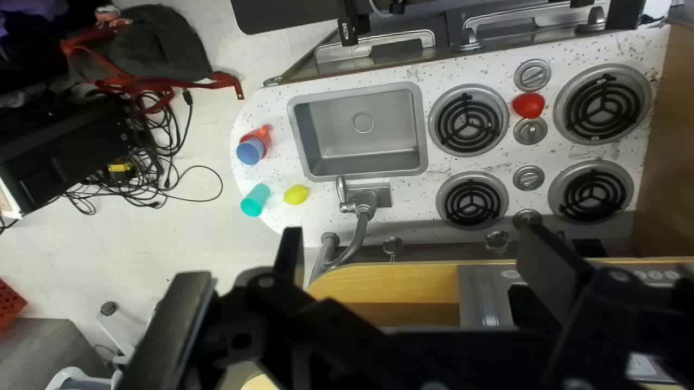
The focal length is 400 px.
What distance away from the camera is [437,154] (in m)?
0.740

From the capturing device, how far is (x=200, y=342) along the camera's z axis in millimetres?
92

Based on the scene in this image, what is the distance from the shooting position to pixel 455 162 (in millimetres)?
740

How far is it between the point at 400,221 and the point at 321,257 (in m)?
0.184

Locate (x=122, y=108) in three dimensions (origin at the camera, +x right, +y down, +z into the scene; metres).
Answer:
(-0.802, -0.311, 1.426)

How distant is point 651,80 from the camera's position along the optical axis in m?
0.602

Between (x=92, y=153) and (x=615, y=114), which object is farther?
(x=92, y=153)

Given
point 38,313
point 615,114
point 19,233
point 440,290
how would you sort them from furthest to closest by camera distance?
1. point 38,313
2. point 19,233
3. point 615,114
4. point 440,290

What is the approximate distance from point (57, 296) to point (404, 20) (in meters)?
2.389

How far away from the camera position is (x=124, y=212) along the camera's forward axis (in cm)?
175.0

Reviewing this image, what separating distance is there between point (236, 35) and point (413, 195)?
2.769ft

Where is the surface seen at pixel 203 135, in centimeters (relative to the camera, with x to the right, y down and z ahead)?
(-53.2, -22.4, 148.1)

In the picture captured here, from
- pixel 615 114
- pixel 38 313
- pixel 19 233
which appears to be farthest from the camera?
pixel 38 313

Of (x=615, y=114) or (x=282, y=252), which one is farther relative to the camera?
(x=615, y=114)

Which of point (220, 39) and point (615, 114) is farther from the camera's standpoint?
point (220, 39)

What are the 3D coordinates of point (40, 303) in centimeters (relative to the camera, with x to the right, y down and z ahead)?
(-173.9, 61.8, 226.5)

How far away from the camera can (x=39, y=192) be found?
1119 millimetres

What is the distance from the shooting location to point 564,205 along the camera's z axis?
0.733 meters

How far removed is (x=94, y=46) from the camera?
102.2 centimetres

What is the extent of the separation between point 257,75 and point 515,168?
0.913m

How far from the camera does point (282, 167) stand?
2.683 ft

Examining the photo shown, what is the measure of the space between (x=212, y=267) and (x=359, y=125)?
50.67 inches

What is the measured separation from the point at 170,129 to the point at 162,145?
93 millimetres
